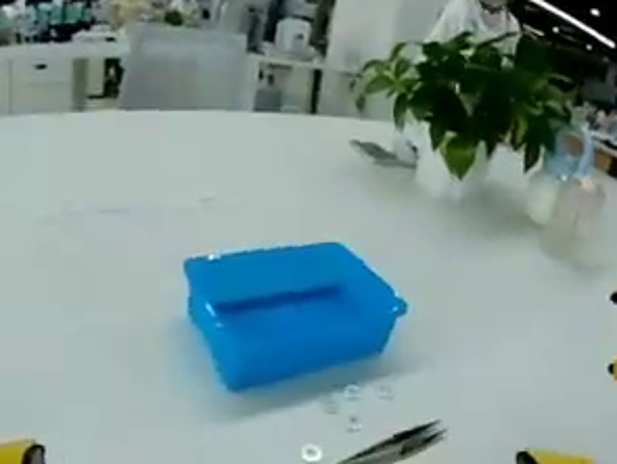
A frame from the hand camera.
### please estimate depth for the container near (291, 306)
Approx. 43.5 centimetres.

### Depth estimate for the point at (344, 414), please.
Approx. 32.4 centimetres.

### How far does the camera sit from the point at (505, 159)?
Approx. 120.2 centimetres.

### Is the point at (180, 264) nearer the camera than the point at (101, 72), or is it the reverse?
The point at (180, 264).

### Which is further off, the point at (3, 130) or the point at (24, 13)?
The point at (24, 13).

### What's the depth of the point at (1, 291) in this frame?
Approx. 36.6 centimetres.

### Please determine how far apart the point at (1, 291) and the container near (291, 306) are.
Approx. 30.3 centimetres.

